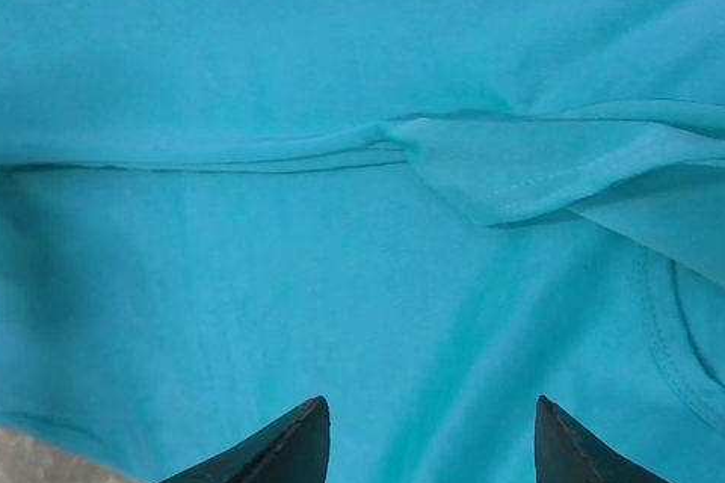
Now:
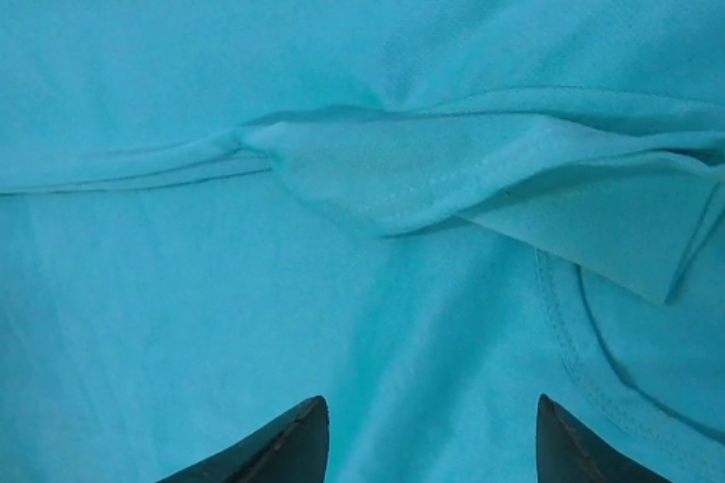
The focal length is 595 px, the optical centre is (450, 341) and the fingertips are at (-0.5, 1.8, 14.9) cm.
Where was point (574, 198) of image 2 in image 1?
[677, 199]
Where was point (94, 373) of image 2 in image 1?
[215, 335]
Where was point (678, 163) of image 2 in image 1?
out of view
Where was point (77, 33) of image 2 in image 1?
[250, 38]
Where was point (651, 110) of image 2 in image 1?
out of view
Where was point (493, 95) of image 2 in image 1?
[612, 105]
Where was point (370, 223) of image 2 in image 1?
[488, 211]
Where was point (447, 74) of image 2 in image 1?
[573, 86]
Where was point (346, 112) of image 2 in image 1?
[478, 115]
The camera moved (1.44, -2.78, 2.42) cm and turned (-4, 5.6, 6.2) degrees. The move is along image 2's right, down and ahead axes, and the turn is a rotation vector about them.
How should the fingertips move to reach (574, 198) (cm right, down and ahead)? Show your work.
In image 1: (677, 199)
Lens distortion: small
Corrected for the turn = (677, 199) rotated by (4, -5.6, -6.2) degrees = (598, 139)
Parallax in y = 139 − 198 = -59 px
Pixels from centre = 139 − 341 = -202 px
Depth = (focal length × move down − pixels from centre × move ahead) ÷ parallax = (595 × (-2.78) − (-202) × 2.42) ÷ (-59) = (-1654.1 − (-488.84)) ÷ (-59) = -1165.26 ÷ (-59) = 19.8 cm
Right of the camera = (x − centre x) × depth ÷ focal length = (574 − 450) × 19.8 ÷ 595 = 4.1 cm
Down from the camera = (y − centre y) × depth ÷ focal length = (198 − 341) × 19.8 ÷ 595 = -4.8 cm
Offset = (right, down, depth) − fingertips = (4.1, -4.8, 19.8) − (-0.5, 1.8, 14.9) = (4.6, -6.6, 4.9) cm
Between the fingers? no
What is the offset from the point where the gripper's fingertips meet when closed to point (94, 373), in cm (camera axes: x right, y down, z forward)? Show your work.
In image 1: (215, 335)
Lens distortion: small
Corrected for the turn = (215, 335) rotated by (4, -5.6, -6.2) degrees = (143, 322)
Parallax in y = 322 − 373 = -51 px
Pixels from centre = 322 − 341 = -19 px
Depth = (focal length × move down − pixels from centre × move ahead) ÷ parallax = (595 × (-2.78) − (-19) × 2.42) ÷ (-51) = (-1654.1 − (-45.98)) ÷ (-51) = -1608.12 ÷ (-51) = 31.5 cm
Right of the camera ≈ -19.1 cm
Down from the camera ≈ 1.7 cm
Offset = (right, down, depth) − fingertips = (-19.1, 1.7, 31.5) − (-0.5, 1.8, 14.9) = (-18.6, -0.1, 16.6) cm
Between the fingers? no
